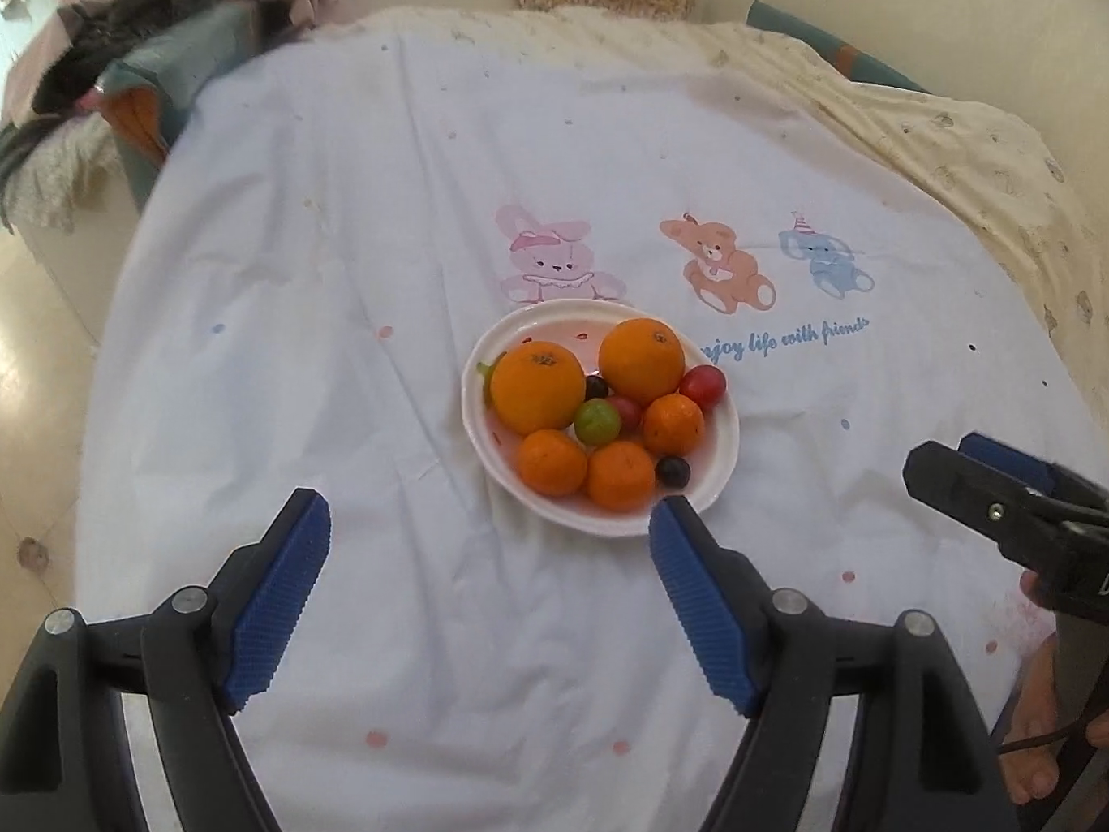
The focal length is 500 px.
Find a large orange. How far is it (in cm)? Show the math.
Location: (640, 355)
Opposite edges: (612, 329), (674, 391)
Size in the image = sqrt((674 - 612)**2 + (391 - 329)**2) = 88 px
Physical size ~ 6.2 cm
Depth = focal length * physical size / size in the image = 500 * 6.2 / 88 = 35.2 cm
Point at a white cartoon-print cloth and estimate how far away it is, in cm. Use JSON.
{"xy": [492, 680], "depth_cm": 22.4}
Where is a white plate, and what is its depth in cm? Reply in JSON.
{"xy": [559, 321], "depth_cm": 38.9}
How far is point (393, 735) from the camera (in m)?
0.19
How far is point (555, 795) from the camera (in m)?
0.18
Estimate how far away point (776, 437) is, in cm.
33.5
